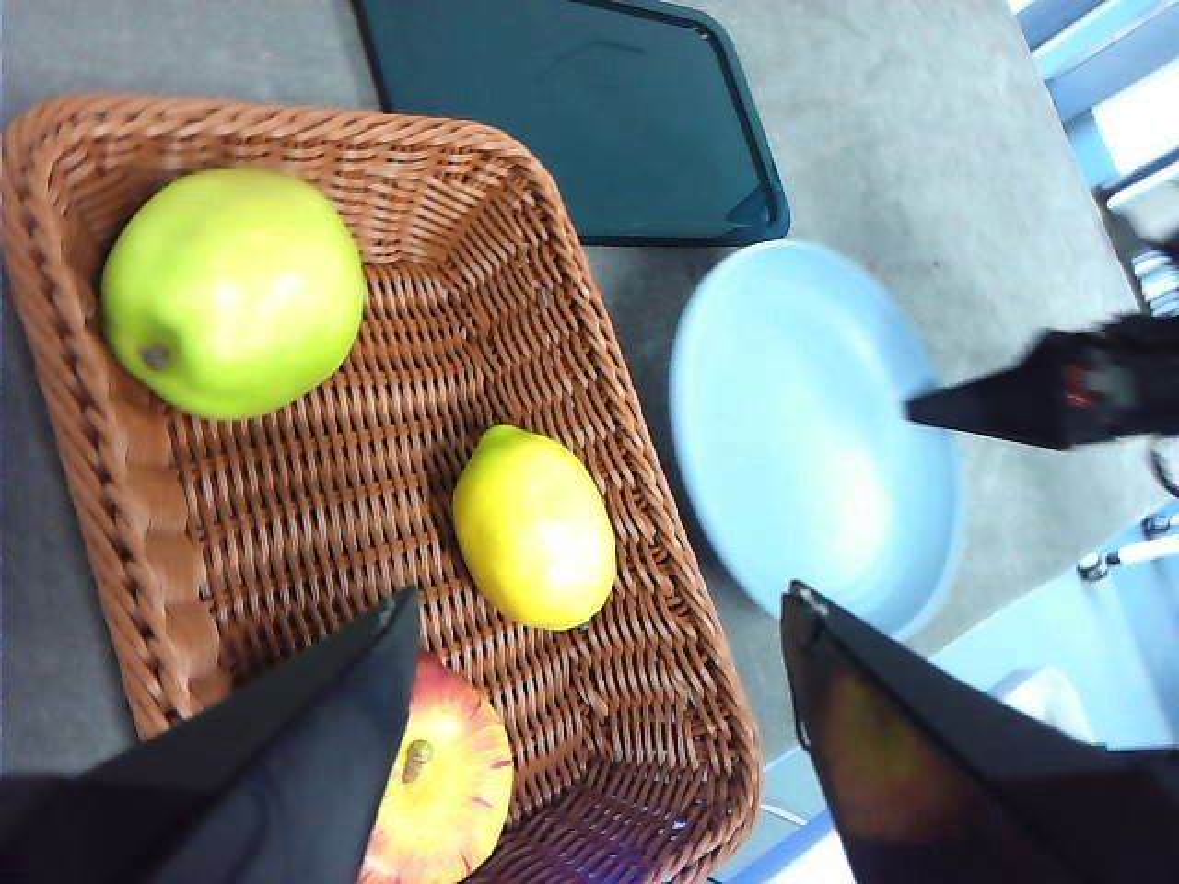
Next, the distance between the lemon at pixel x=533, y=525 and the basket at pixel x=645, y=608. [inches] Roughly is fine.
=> Just about 3 in.
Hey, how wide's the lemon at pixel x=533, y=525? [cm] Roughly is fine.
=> Approximately 6 cm.
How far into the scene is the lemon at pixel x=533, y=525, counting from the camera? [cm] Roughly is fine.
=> Roughly 29 cm.
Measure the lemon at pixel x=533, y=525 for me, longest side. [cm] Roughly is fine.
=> My estimate is 8 cm.
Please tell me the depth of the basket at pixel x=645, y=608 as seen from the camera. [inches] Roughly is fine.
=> Somewhere near 13 in.
